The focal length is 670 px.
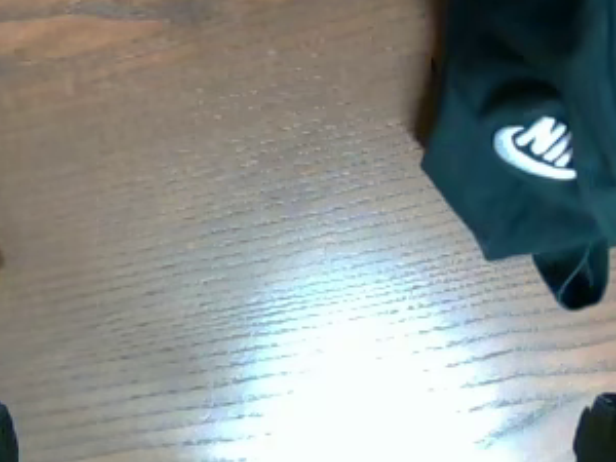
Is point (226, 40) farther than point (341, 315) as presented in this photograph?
No

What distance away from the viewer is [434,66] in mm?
251

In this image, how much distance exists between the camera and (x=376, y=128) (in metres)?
0.255

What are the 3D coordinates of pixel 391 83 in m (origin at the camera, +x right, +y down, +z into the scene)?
(0.031, -0.056, 0.252)

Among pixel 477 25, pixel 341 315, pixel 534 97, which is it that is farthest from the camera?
pixel 341 315

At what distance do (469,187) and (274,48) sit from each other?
0.089m

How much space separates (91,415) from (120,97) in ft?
0.427

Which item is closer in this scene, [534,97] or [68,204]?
[534,97]

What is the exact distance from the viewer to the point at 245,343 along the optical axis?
0.890 ft

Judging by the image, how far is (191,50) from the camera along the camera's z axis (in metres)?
0.248

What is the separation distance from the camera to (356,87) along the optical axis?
0.827 feet

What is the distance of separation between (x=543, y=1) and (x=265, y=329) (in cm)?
15.8

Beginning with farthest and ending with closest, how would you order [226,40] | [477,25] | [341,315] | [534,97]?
[341,315], [226,40], [477,25], [534,97]

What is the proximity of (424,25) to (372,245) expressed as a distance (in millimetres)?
86

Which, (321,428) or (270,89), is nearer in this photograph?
(270,89)

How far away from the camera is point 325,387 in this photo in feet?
0.904

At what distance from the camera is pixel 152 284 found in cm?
26.6

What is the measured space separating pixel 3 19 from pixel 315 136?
0.126 meters

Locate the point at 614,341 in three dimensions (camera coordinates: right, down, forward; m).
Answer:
(0.125, 0.045, 0.275)

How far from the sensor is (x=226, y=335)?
10.64 inches

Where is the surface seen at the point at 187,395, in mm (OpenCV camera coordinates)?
(-49, 67, 275)

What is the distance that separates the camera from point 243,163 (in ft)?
0.843

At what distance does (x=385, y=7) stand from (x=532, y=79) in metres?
0.069
